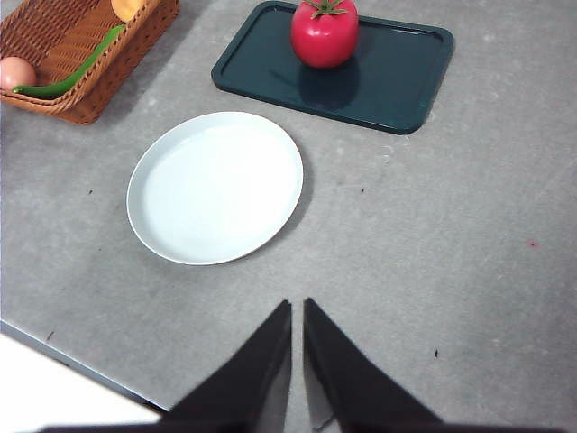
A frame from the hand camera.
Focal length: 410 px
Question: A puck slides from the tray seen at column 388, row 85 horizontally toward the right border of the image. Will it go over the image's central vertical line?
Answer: No

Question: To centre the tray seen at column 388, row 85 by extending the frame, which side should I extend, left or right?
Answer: Right

